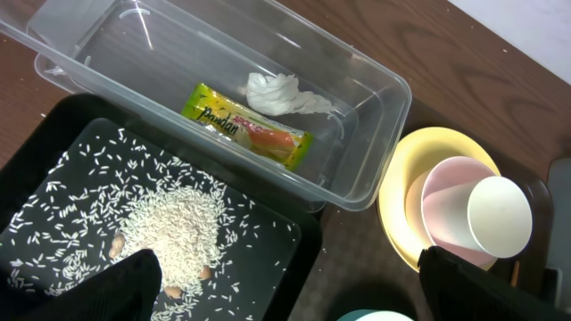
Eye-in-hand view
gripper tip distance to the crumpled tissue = 23.3 cm
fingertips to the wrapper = 22.8 cm
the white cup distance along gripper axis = 16.0 cm
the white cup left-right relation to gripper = Right
